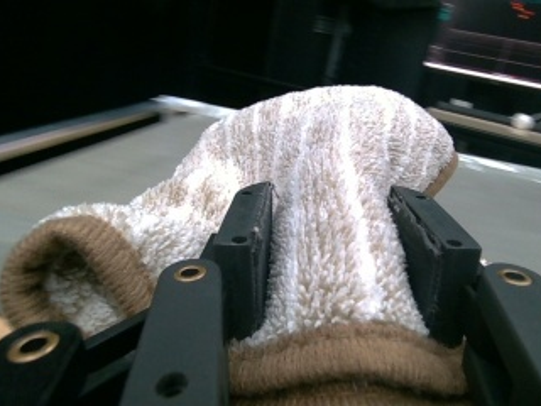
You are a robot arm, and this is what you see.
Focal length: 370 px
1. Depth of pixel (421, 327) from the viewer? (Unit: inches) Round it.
3 inches from the camera.
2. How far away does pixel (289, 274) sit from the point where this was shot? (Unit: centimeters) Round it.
Looks like 9 centimeters.
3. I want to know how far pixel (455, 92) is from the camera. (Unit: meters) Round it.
Depth: 1.48 meters.
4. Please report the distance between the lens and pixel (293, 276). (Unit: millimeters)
That's 89 millimeters.
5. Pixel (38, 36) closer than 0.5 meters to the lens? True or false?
False
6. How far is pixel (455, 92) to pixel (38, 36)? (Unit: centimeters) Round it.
Estimated: 147 centimeters.
